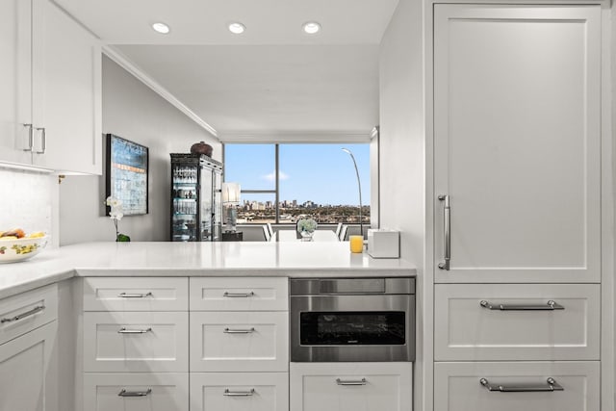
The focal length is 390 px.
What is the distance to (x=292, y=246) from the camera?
2.55 meters

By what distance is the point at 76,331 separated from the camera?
1.73 meters

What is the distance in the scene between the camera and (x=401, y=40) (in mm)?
1961

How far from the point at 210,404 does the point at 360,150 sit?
23.4 feet

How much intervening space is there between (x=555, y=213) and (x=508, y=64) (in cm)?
64

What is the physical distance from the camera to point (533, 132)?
5.29ft

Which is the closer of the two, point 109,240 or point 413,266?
point 413,266

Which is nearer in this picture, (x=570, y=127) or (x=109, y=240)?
(x=570, y=127)

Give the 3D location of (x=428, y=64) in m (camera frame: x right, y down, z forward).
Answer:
(0.49, -0.57, 1.60)

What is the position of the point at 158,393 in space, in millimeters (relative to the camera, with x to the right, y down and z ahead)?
(-656, 823, 1729)

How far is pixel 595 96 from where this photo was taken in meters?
1.61

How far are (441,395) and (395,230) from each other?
0.82m

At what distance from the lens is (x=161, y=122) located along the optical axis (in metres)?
4.87

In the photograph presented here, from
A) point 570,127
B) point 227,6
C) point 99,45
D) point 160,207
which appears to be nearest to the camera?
point 570,127

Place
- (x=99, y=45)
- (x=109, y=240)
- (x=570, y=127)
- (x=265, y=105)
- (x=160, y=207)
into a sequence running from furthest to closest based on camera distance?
1. (x=265, y=105)
2. (x=160, y=207)
3. (x=109, y=240)
4. (x=99, y=45)
5. (x=570, y=127)

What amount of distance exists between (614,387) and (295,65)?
3.63m

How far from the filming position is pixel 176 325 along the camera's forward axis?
173 cm

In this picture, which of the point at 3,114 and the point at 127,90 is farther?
the point at 127,90

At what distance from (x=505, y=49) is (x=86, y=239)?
3110mm

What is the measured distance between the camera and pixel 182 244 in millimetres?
2658

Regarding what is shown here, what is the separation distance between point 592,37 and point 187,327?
2.09 metres

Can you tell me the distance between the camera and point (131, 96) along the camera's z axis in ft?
13.0

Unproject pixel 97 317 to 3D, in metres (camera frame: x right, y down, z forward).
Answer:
(-0.92, 0.49, 1.73)
